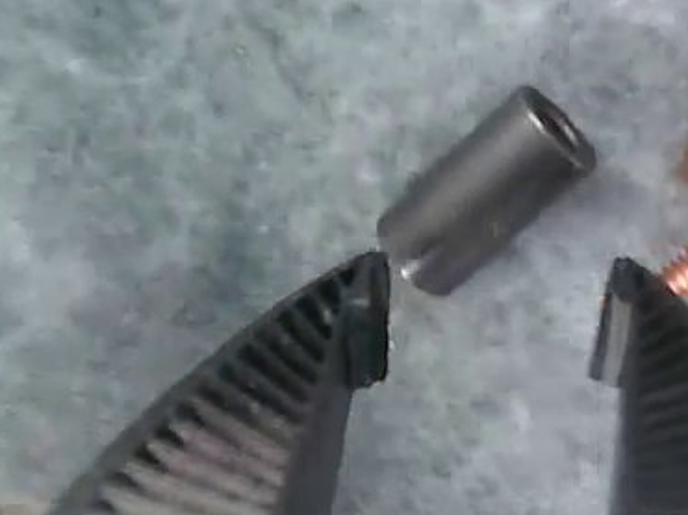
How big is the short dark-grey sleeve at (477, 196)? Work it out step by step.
True size ≈ 3.7 cm
Edges: (399, 266), (567, 117)
Size in the image = √((567 - 399)² + (266 - 117)²) = 225 px
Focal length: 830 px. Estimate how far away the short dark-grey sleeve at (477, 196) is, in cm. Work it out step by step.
Distance from the camera = focal length · true size / size in the image = 830 · 3.7 / 225 = 13.6 cm
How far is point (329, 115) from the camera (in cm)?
14.1
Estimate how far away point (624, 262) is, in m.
0.13
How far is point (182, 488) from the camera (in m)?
0.08
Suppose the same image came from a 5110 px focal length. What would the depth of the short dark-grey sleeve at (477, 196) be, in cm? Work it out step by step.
Distance from the camera = focal length · true size / size in the image = 5110 · 3.7 / 225 = 84.0 cm
